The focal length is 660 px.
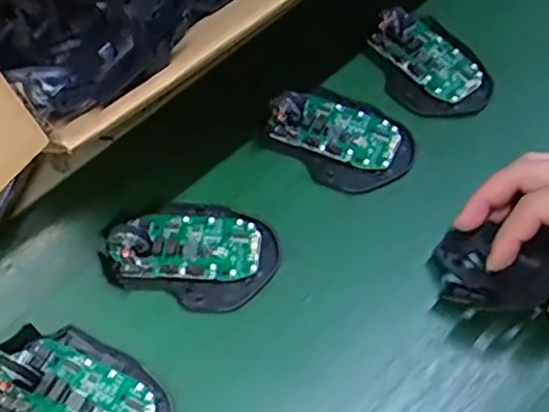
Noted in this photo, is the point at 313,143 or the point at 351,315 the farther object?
the point at 313,143

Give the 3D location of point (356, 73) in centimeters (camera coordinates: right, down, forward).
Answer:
(6.3, -10.1, 50.4)

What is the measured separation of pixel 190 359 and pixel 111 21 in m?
0.209

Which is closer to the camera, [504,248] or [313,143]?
[504,248]

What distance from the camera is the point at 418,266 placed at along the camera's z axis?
43.9cm

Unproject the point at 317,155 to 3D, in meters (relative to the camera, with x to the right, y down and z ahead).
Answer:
(0.030, -0.036, 0.466)

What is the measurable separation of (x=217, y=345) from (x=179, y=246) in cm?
7.0

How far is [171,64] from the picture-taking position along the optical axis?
0.358 metres

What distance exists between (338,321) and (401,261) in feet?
0.212

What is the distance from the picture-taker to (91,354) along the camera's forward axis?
0.402 metres

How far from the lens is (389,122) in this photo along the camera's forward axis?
47.6 cm

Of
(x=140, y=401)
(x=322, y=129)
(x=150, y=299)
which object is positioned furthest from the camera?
(x=322, y=129)

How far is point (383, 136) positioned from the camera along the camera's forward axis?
1.544 ft

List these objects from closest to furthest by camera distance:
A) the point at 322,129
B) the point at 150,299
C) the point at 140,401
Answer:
the point at 140,401 → the point at 150,299 → the point at 322,129

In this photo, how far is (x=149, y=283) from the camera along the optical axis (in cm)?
42.7

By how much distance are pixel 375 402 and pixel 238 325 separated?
0.095m

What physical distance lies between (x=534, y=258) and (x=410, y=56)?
184 mm

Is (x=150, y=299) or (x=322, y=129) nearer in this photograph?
(x=150, y=299)

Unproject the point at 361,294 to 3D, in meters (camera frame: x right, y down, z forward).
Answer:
(0.057, 0.058, 0.426)

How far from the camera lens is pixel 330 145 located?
46.6cm

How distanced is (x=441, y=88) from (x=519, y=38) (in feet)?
0.283

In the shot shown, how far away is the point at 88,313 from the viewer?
0.420m

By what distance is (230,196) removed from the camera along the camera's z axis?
17.75 inches
